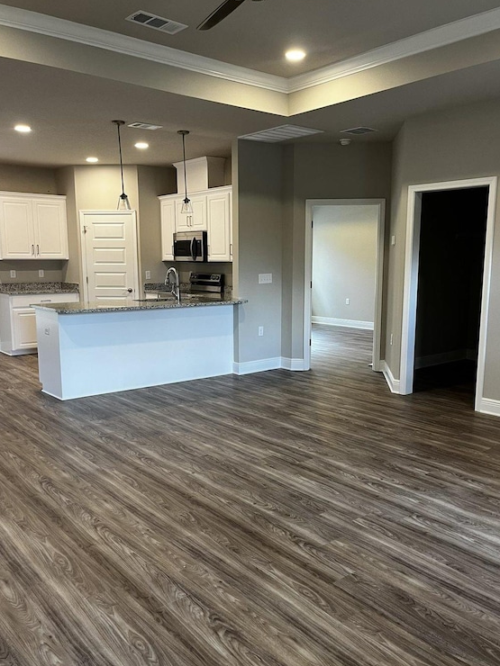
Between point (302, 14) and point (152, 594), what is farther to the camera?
point (302, 14)

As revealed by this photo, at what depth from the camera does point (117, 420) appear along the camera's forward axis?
4.82m

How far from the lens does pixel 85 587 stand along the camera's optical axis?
2.38 meters

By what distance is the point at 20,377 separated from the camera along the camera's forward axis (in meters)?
6.56

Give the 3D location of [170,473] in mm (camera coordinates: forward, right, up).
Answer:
(3651, -539, -961)

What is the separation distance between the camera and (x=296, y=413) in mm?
5020

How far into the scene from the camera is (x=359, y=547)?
271 cm

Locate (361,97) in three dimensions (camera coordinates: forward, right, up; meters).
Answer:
(4.64, 0.95, 2.01)

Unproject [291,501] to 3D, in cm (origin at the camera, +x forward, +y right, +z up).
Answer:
(322, 25, -102)

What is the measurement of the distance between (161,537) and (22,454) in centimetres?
175

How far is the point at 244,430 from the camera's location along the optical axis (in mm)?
4532

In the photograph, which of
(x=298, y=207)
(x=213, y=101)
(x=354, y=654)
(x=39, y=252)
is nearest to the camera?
(x=354, y=654)

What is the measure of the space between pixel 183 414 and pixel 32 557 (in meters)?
2.44

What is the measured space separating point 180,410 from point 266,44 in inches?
126

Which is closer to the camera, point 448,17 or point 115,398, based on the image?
point 448,17

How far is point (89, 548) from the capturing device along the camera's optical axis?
8.88 feet

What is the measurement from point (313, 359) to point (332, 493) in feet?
14.6

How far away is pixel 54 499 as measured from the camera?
3.26 meters

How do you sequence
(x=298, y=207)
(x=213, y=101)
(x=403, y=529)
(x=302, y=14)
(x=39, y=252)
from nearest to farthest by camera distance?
(x=403, y=529) < (x=302, y=14) < (x=213, y=101) < (x=298, y=207) < (x=39, y=252)

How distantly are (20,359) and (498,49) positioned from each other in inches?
267

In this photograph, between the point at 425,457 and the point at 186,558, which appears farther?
the point at 425,457

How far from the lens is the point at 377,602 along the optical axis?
227 cm

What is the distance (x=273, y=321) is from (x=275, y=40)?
342cm
